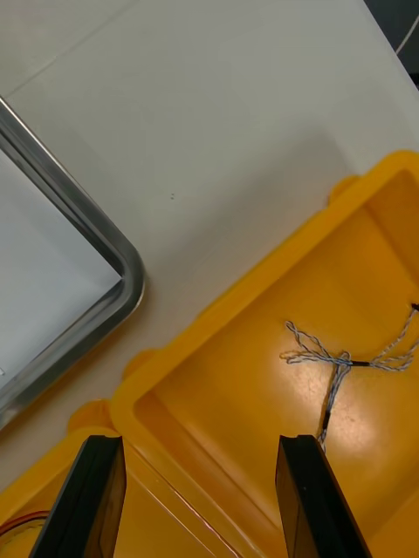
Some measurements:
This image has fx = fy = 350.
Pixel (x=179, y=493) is 2.6in above the tabletop.
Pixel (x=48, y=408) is 0.0in above the tabletop.
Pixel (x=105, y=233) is 0.8in above the tabletop.
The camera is 11.8in above the tabletop.
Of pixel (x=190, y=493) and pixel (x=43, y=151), pixel (x=190, y=493) is higher.
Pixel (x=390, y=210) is 0.7in above the tabletop.
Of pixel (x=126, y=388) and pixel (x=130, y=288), pixel (x=126, y=388) is higher.
